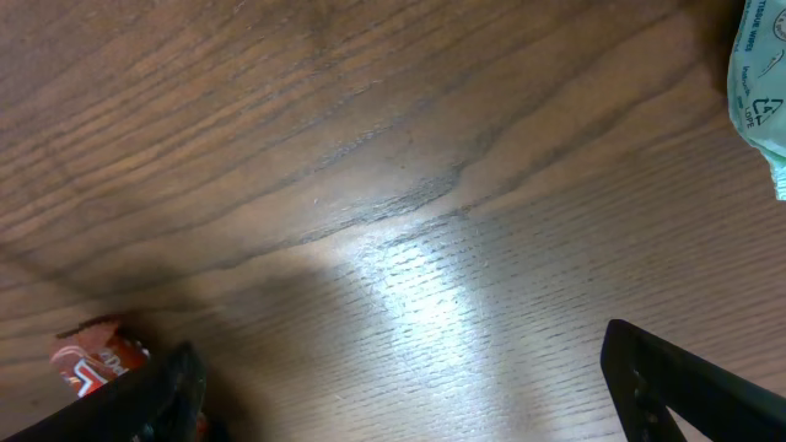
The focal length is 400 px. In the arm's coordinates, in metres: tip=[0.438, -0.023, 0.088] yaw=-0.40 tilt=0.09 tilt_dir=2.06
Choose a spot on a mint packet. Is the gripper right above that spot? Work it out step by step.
Mint packet: at (757, 63)
Spot straight below the gripper: (404, 219)
Offset right in the picture ≈ 0.122 m
Offset up in the picture ≈ 0.068 m
Picture right, in the arm's axes = (cos(yaw), sin(yaw)) = (cos(-0.40), sin(-0.40)) = (0.921, -0.389)
Picture up, in the arm's axes = (-sin(yaw), cos(yaw)) = (0.389, 0.921)
Move = offset right * picture right + offset up * picture up = 0.122 * (0.921, -0.389) + 0.068 * (0.389, 0.921) = (0.139, 0.015) m
Target = tip + move = (0.438, -0.023) + (0.139, 0.015) = (0.577, -0.008) m
Distance to move = sqrt(0.139^2 + 0.015^2) = 0.140 m
Lined up (within 0.02 m)? 0.140 >= 0.02, so no
